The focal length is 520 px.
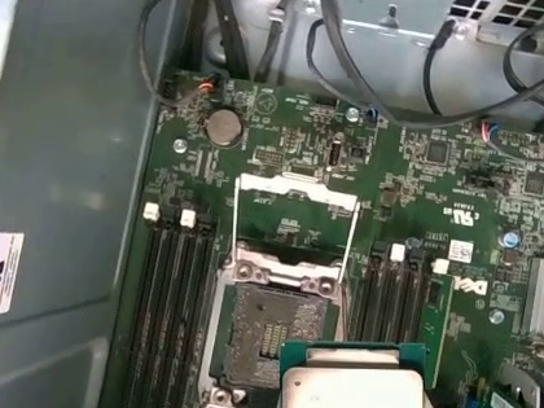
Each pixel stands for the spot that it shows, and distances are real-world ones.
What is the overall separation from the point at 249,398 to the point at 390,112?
17.9cm

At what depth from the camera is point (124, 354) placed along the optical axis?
298 mm

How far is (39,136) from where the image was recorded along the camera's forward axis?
200mm

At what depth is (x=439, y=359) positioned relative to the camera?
27.6cm

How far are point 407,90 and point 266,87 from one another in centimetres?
8.4

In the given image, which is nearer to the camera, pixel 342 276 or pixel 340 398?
pixel 340 398

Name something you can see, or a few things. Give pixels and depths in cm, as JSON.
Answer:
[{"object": "cpu cover", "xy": [298, 191], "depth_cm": 29.4}]

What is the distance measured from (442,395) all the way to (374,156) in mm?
171

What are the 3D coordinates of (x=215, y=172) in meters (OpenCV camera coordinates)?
(-0.032, -0.018, 0.300)

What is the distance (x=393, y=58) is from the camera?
1.006 feet

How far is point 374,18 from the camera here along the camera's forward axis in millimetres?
214

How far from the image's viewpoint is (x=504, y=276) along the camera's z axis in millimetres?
278

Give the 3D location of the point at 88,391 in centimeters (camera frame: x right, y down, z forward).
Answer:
(-10.1, 10.4, 29.4)

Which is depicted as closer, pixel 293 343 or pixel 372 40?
pixel 293 343

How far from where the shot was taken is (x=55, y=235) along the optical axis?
22.4cm

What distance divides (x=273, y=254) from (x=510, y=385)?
0.460 feet

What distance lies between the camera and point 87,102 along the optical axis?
231 mm

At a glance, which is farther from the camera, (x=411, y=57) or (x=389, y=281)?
(x=411, y=57)
